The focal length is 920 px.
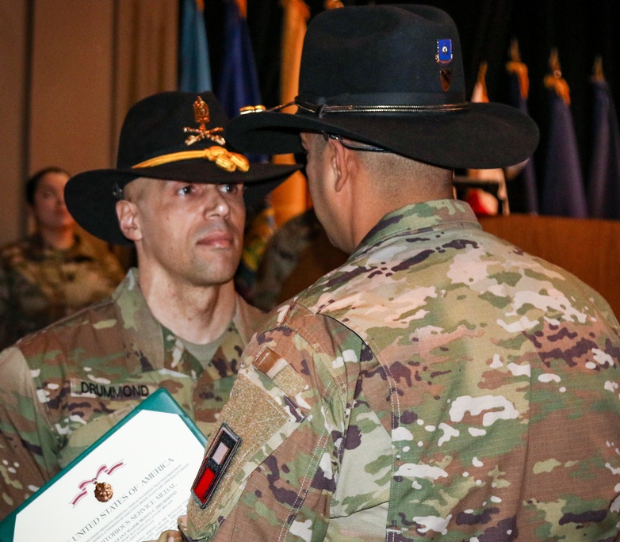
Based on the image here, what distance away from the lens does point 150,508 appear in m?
1.61

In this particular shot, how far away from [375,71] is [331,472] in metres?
0.60

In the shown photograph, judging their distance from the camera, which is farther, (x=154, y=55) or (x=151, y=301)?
(x=154, y=55)

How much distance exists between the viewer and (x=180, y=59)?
16.7ft

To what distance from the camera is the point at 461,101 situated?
4.80 feet

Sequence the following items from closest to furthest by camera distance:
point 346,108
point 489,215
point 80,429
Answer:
point 346,108 < point 80,429 < point 489,215

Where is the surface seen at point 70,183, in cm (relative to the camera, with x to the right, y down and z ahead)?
(-54, -20, 207)

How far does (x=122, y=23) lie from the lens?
517cm

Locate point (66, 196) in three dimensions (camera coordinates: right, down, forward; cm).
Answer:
(-56, -17, 210)

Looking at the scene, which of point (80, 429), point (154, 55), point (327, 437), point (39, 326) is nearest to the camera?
point (327, 437)

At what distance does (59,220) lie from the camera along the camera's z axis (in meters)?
4.45

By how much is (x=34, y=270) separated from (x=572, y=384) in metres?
3.54

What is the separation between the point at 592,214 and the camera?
544 cm

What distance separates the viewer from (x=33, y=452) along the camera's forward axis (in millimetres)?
1785

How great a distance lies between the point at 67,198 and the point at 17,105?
2.91 metres

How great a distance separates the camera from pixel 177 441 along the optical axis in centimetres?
164

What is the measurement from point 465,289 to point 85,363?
3.03 ft

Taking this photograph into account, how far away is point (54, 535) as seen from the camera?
1606mm

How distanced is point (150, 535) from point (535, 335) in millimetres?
776

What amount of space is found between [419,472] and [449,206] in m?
0.41

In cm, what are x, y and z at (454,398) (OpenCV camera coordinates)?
(19, 17, 121)

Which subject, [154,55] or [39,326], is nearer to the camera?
[39,326]
